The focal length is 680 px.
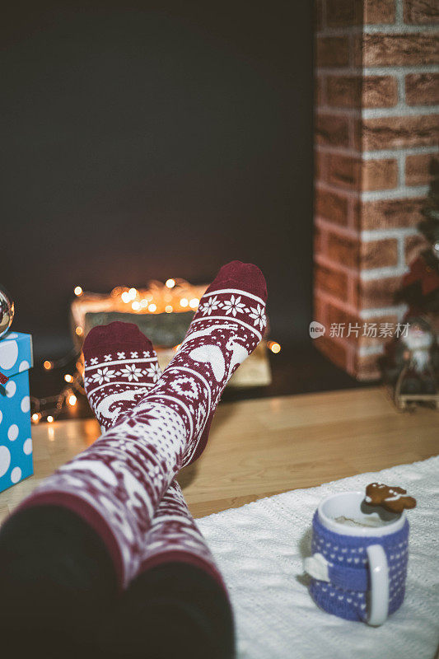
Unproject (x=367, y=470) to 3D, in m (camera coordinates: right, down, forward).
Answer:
(0.24, 0.23, 1.12)

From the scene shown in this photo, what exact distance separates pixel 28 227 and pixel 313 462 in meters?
0.90

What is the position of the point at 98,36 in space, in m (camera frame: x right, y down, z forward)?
(-0.27, -0.66, 1.54)

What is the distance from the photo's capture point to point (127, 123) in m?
1.61

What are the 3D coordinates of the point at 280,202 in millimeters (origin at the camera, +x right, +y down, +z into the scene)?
(156, -326, 1741)

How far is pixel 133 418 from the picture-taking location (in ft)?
2.39

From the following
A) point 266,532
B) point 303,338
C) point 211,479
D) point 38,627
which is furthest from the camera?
point 303,338

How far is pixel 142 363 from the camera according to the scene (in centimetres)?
110

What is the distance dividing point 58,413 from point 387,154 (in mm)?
883

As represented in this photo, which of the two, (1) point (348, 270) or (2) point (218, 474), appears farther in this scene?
(1) point (348, 270)

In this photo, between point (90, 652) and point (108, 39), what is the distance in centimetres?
136

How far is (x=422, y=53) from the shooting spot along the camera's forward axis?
1.43 meters

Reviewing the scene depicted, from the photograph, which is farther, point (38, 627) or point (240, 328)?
point (240, 328)

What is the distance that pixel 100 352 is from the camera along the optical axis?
1106 millimetres

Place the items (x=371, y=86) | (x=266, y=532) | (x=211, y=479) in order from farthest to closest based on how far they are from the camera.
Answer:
(x=371, y=86), (x=211, y=479), (x=266, y=532)

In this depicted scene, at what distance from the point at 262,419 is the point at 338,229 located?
0.53 meters

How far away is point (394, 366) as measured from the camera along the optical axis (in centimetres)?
143

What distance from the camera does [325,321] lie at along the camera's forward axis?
1.74 meters

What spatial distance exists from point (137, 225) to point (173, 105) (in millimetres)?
297

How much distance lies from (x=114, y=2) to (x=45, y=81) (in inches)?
9.2

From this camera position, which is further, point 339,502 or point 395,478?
point 395,478

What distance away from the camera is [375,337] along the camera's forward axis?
1.54 meters

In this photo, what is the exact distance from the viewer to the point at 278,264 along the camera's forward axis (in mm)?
1777
